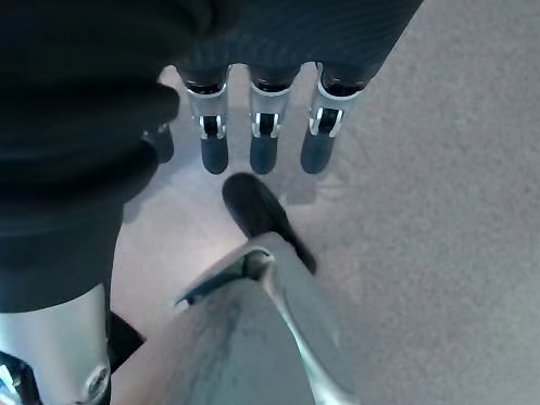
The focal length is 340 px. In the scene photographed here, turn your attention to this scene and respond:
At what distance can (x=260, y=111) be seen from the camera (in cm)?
18.3

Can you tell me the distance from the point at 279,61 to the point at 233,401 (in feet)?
0.324

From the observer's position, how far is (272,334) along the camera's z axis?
129mm

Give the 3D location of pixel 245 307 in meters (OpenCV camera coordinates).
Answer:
(-0.010, 0.042, 0.133)

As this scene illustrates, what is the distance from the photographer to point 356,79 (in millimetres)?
133

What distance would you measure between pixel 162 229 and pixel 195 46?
502 mm

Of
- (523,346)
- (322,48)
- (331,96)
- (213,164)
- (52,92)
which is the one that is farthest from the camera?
(523,346)

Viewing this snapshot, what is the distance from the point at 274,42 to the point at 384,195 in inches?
18.54

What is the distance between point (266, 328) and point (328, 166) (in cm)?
42.9

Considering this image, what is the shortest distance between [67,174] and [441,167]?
0.543 metres

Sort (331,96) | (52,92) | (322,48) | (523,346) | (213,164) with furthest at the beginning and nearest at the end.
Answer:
(523,346)
(213,164)
(331,96)
(322,48)
(52,92)

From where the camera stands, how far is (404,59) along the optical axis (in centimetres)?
53.0

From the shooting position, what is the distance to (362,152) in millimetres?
534

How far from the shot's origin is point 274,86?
6.38 inches

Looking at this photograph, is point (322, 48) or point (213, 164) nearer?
point (322, 48)

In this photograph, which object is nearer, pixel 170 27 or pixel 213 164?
pixel 170 27

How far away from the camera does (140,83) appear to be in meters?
0.067

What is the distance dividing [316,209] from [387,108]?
0.169 metres

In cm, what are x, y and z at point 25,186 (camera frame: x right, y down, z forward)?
(-4.2, -0.3, 5.6)

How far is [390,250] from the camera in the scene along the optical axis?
1.746 ft

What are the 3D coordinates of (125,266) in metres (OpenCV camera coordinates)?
(-0.245, 0.108, 0.554)

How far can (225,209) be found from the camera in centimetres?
54.6

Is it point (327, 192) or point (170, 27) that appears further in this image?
point (327, 192)
